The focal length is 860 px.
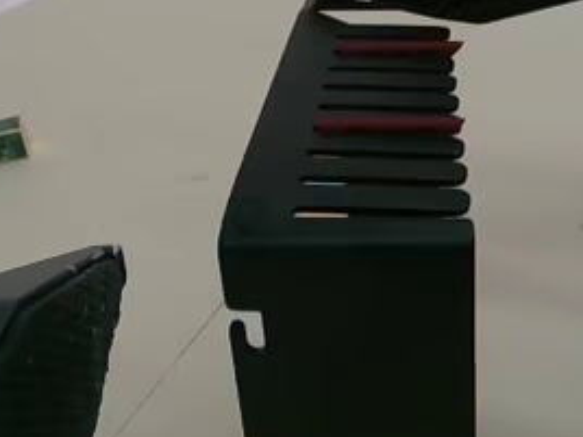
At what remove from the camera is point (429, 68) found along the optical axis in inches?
7.75

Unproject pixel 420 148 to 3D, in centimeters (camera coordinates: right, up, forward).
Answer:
(2.6, 1.4, 17.1)

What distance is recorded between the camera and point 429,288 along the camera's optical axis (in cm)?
15.6

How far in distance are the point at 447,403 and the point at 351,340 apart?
2.3cm

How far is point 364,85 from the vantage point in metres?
0.20

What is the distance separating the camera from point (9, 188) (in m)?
0.54

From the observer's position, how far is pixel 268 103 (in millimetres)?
196

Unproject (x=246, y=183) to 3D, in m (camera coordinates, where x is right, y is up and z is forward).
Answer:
(-0.009, 0.007, 0.174)

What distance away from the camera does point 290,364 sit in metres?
0.17

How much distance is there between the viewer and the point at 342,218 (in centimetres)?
16.2

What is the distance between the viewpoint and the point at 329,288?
0.16 metres

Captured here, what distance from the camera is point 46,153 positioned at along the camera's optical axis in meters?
0.58

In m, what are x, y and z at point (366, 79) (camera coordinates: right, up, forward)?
(0.018, 0.032, 0.198)
